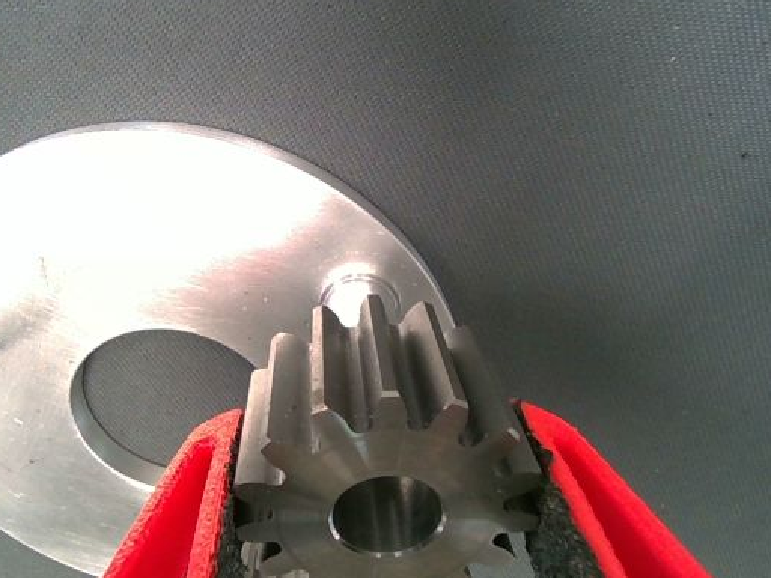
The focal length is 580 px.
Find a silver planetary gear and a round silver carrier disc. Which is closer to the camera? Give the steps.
Silver planetary gear: at (386, 464), depth: about 7.5 cm
Round silver carrier disc: at (91, 237), depth: about 11.7 cm
Compare the depths: 7.5 < 11.7
Closer to the camera: silver planetary gear
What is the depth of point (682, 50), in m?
0.103
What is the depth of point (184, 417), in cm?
14.6
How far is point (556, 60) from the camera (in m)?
0.104
